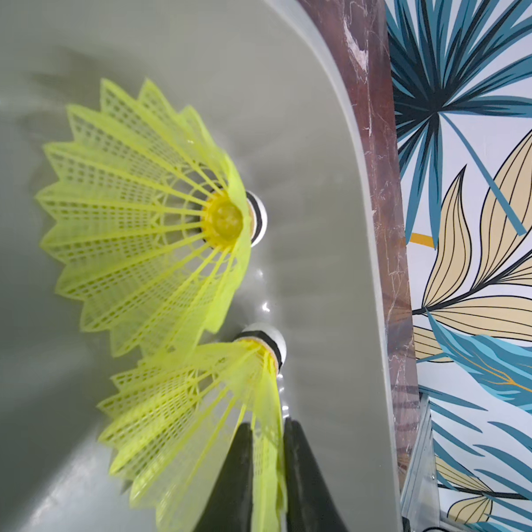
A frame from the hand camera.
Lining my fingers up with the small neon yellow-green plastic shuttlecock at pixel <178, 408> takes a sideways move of 4 centimeters left.
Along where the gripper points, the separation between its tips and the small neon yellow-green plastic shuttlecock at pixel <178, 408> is 2 centimeters.
